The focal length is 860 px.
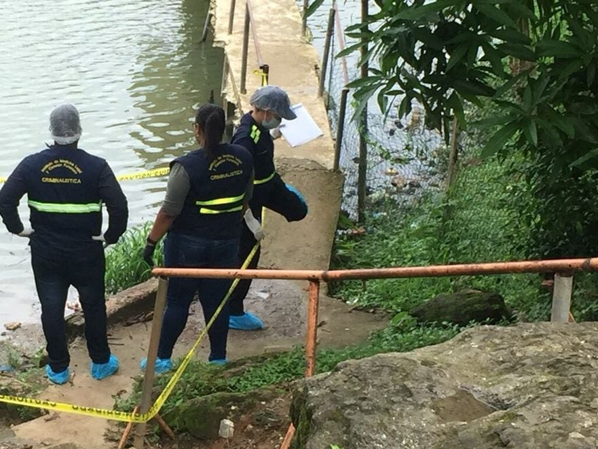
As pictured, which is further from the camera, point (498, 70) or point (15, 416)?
point (15, 416)

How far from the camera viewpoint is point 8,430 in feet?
17.2

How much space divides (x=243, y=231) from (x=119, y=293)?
62.2 inches

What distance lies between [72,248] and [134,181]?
19.9 ft

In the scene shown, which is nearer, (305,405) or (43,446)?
(305,405)

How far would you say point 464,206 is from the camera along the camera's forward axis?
8.13 m

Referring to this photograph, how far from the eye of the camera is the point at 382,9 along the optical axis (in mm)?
3844

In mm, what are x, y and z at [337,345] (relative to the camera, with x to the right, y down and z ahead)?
(275, 875, 6197)

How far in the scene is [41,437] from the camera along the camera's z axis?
5015mm

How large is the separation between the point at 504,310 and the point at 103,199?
2.88 metres

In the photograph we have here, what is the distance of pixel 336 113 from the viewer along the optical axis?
35.5 ft

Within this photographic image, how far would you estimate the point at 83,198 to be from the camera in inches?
210

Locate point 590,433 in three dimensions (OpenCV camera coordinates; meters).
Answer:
(0.85, 0.61, 2.49)

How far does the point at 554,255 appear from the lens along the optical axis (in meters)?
5.66

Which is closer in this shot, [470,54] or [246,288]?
[470,54]

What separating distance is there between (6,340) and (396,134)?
5.65 metres

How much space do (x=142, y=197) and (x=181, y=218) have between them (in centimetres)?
578

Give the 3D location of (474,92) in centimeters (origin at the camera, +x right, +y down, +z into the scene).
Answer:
(82, -62, 400)

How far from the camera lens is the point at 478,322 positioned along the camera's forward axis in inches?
229

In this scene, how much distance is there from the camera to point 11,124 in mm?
12582

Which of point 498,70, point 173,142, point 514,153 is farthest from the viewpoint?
point 173,142

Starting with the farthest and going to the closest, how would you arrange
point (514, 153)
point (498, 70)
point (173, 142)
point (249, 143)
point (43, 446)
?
1. point (173, 142)
2. point (514, 153)
3. point (249, 143)
4. point (43, 446)
5. point (498, 70)

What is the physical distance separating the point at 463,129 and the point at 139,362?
3163mm
